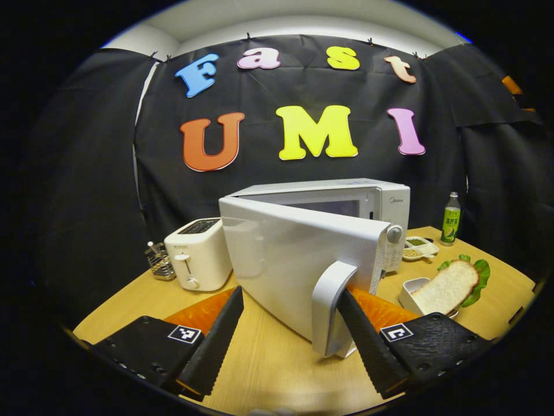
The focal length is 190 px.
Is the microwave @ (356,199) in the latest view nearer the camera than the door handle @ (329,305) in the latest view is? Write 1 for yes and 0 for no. 0
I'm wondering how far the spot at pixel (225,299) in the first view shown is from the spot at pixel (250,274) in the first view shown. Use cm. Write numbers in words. Nineteen centimetres
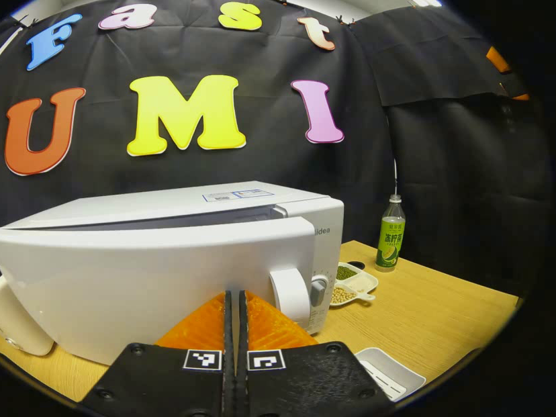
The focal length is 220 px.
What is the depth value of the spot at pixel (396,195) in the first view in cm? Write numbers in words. Thirty-one centimetres
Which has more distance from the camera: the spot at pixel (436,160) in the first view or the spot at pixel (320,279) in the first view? The spot at pixel (436,160) in the first view
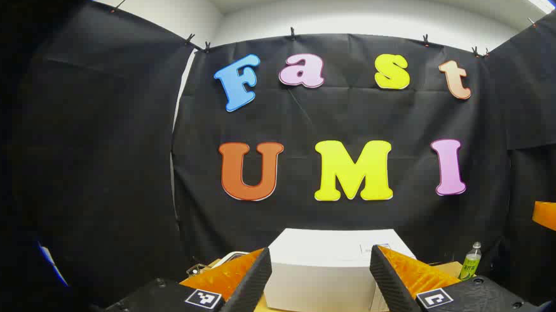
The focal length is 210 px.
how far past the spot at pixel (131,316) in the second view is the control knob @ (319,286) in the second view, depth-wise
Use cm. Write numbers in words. Ten centimetres
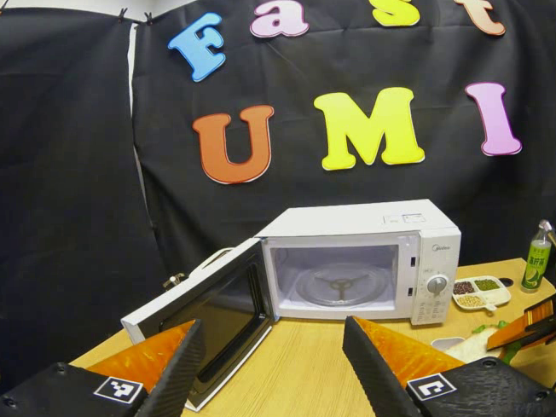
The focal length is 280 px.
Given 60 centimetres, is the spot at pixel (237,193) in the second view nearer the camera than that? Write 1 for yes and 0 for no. 1
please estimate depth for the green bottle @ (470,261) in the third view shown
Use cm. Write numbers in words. Thirty-three centimetres
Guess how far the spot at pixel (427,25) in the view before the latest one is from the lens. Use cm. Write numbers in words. Seventy-six centimetres
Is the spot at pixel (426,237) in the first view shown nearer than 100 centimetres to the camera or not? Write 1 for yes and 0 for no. 1
